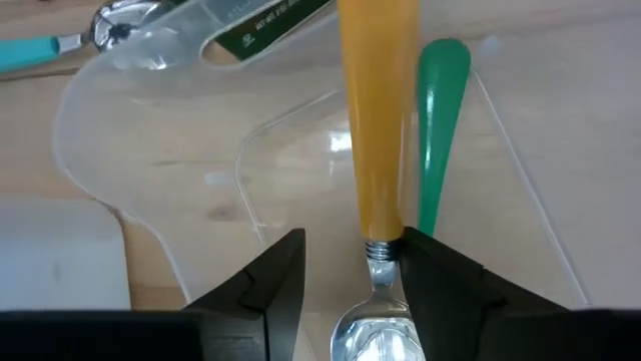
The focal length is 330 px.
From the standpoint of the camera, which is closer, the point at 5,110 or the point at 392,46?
the point at 392,46

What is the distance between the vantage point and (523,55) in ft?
0.451

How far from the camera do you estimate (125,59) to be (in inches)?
6.60

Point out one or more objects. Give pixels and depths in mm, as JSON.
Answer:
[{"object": "orange-handled spoon", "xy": [378, 130], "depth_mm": 96}]

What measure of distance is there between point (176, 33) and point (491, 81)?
0.495 ft

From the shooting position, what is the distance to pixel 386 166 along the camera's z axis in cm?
9.8

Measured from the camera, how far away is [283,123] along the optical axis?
0.514 ft

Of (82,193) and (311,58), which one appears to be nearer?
(311,58)

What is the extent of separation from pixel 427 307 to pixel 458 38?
11.7cm

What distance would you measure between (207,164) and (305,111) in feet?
0.186

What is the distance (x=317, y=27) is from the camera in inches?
6.04

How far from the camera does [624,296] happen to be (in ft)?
0.430

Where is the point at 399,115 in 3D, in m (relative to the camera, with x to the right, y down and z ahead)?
(0.023, -0.020, 0.096)

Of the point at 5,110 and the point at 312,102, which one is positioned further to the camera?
the point at 5,110

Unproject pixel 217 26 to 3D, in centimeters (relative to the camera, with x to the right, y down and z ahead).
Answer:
(-5.2, -7.7, 15.9)

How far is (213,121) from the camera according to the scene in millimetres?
163

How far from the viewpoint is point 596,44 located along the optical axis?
0.132 m

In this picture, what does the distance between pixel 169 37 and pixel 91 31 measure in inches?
1.68
